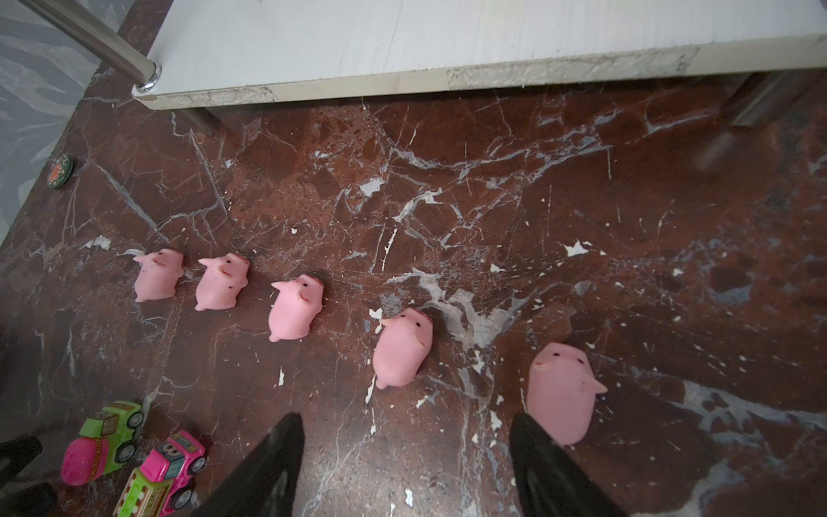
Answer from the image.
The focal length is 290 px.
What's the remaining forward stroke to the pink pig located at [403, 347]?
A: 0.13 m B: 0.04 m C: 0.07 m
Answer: C
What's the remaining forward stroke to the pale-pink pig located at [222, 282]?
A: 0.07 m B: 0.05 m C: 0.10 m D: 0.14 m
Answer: D
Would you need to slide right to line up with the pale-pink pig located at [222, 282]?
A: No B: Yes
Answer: A
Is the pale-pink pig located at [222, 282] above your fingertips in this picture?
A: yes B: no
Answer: A
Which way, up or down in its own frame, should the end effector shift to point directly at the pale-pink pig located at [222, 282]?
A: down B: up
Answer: A
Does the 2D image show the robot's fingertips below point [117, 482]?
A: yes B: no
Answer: B
